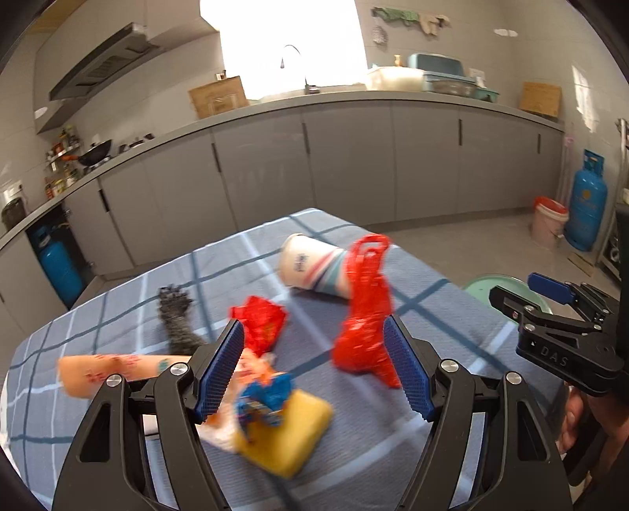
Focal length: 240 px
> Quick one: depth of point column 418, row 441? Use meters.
approximately 0.132 meters
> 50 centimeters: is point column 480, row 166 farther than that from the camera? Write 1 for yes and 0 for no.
1
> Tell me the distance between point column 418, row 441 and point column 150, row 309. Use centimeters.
approximately 36.8 centimeters
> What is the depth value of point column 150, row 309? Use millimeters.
approximately 299 millimeters
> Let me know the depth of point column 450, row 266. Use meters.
approximately 1.022 meters
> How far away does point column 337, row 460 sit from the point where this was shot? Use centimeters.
approximately 13.4 centimeters
